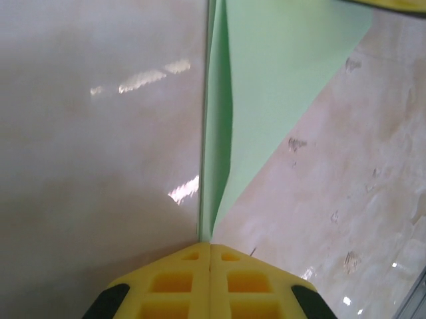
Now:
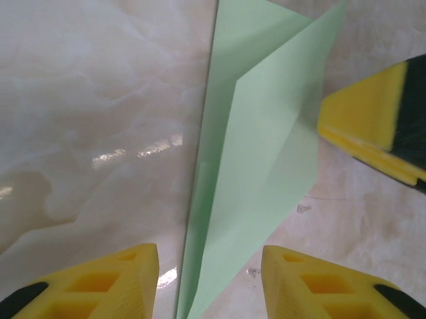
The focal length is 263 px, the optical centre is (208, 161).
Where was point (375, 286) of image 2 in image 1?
on the gripper
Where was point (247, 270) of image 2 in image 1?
[288, 142]
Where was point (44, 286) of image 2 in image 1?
on the gripper
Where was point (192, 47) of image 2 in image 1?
out of view
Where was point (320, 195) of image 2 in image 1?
[371, 50]
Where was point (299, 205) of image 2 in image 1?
[348, 59]
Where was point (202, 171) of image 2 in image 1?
out of view
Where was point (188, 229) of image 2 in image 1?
[207, 68]
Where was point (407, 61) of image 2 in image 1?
moved
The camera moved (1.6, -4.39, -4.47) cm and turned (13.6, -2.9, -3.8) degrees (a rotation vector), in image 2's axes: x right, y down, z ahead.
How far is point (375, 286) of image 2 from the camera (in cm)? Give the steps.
Match in image 1: it moves with the camera, so can't triangulate
Depth ≈ 6.4 cm
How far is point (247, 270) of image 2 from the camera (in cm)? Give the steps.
Match in image 1: (288, 142)
Lens distortion: small
With the camera's turn undone = (288, 142) rotated by (-13.6, 2.9, 3.8) degrees = (303, 211)
Shift in y = 211 - 270 = -59 px
Pixels from centre = 211 - 161 = 50 px
Depth = (focal length × move down - pixels from centre × move ahead) / shift = (263 × (-4.39) - 50 × (-4.47)) / (-59) = (-1154.57 - (-223.5)) / (-59) = -931.07 / (-59) = 15.8 cm
